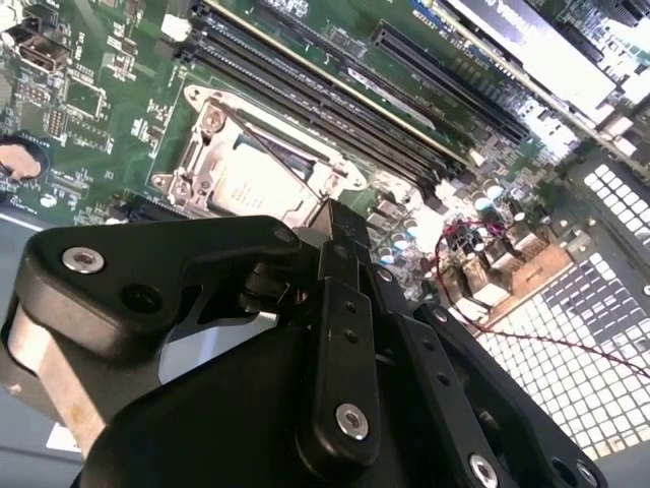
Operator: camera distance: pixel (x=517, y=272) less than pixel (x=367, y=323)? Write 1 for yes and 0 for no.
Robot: 0
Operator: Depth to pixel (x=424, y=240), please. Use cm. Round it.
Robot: 25
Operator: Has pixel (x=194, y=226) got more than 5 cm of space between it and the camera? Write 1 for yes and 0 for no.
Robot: 1
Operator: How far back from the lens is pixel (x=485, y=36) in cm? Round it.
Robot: 11
